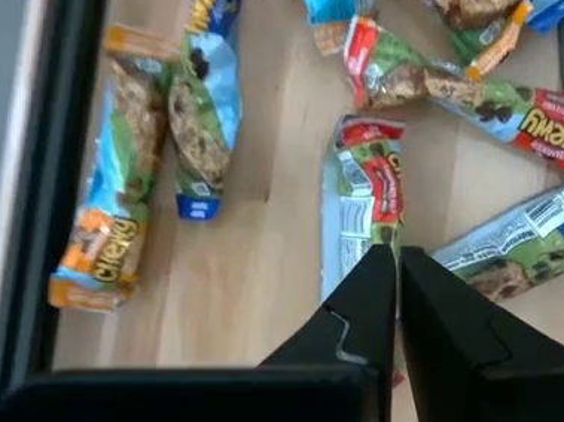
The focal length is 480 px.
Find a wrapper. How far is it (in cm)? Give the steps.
Pixel: (206, 86)
Opposite edges: (175, 75), (238, 78)
Size in pixels = √((238 − 175)² + (78 − 75)²) = 63 px
Actual size ≈ 2.7 cm
Distance from the camera = focal length × actual size ÷ size in pixels = 480 × 2.7 ÷ 63 = 20.6 cm
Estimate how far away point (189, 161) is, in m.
0.22
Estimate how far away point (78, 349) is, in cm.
24.0
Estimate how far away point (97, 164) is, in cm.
22.5
